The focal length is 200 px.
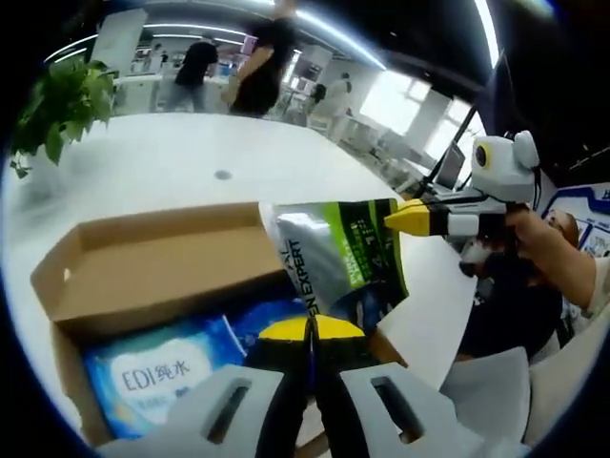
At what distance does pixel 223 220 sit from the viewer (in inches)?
11.09

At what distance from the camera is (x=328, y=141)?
3.378 ft

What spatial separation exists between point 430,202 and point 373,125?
513.1 cm

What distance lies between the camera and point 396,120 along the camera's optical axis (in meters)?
4.143

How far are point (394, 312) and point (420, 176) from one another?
2.034 meters

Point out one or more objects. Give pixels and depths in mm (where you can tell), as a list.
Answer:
- blue wipes pack (162, 367)
- open box (162, 253): 202 mm
- green-and-grey pouch (341, 258): 161 mm

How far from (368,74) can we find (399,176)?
4033 millimetres

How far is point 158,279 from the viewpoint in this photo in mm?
173

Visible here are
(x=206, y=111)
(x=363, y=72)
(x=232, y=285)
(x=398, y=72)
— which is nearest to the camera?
(x=232, y=285)

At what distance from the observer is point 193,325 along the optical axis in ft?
0.468

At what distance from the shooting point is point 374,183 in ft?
2.577

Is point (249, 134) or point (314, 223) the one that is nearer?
point (314, 223)

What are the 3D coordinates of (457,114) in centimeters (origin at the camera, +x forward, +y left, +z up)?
(321.3, -334.3, 259.7)

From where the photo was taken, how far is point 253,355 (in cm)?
6.4

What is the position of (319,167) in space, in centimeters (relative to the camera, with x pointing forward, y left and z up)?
(67.0, -2.5, 20.5)

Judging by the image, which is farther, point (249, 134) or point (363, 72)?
point (363, 72)

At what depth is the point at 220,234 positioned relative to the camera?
0.899ft

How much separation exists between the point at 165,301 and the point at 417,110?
535.7 cm
